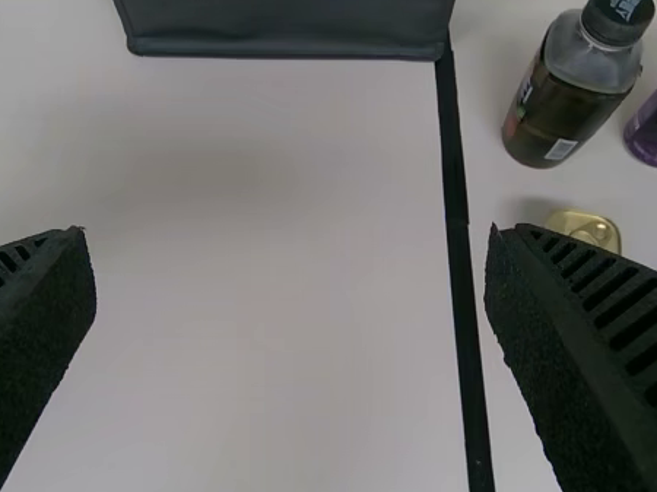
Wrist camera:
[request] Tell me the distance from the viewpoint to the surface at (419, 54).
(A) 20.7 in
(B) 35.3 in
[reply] (A) 20.7 in
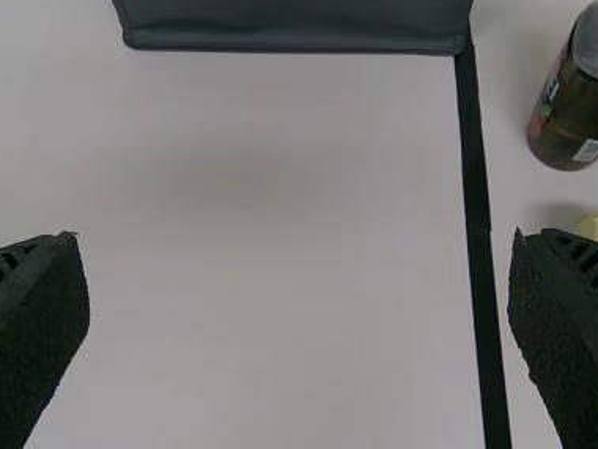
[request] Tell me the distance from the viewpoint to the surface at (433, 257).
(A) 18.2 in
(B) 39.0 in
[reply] (A) 18.2 in
